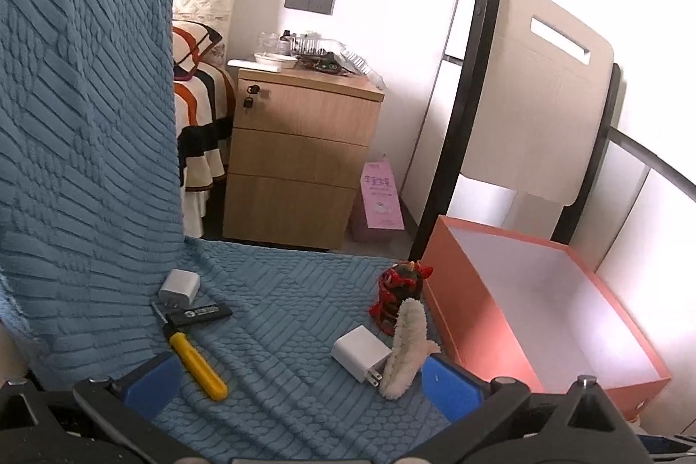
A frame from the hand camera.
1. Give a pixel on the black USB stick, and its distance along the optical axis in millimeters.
(200,314), 442 millimetres
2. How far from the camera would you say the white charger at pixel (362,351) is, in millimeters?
418
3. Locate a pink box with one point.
(544,305)
